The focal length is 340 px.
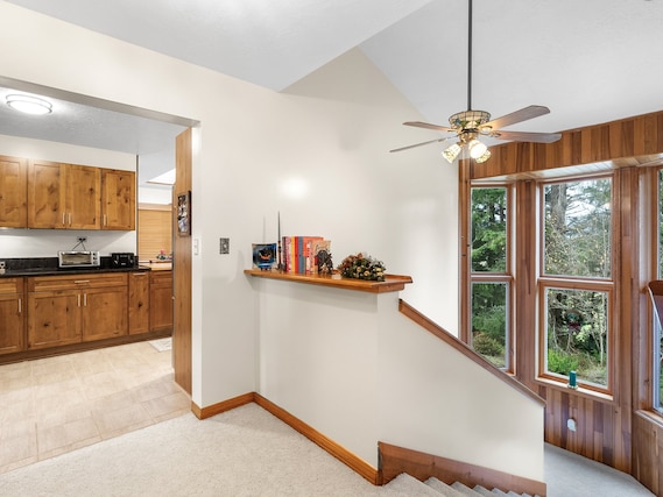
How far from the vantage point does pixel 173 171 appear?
225 inches

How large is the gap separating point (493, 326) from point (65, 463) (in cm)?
483

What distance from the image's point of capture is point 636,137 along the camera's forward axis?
136 inches

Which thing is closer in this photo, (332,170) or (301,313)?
(301,313)

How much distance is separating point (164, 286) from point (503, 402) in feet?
13.9

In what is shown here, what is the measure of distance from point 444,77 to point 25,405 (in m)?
5.11

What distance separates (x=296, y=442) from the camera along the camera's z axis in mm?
2222

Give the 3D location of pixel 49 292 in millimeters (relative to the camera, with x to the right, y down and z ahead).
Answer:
(-3256, 509, 3745)

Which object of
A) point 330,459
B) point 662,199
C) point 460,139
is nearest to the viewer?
point 330,459

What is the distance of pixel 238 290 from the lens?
2697mm

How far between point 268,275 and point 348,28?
5.70ft

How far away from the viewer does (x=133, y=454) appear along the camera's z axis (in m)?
2.05

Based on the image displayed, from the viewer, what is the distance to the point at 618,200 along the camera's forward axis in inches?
157

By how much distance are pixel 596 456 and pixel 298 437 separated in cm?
381

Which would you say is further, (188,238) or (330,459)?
(188,238)

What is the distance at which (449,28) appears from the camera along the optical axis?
3.23 meters

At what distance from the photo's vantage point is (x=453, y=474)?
2.25 m

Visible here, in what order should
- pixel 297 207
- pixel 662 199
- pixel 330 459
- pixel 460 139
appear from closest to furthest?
1. pixel 330 459
2. pixel 460 139
3. pixel 297 207
4. pixel 662 199

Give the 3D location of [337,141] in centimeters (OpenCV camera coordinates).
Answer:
(5, -115, 362)

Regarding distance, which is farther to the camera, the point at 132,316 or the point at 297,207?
the point at 132,316

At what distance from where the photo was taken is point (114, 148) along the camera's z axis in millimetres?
4495

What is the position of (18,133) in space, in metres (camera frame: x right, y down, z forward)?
(-3.70, -1.36, 3.81)

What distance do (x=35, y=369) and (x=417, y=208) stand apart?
4.75m
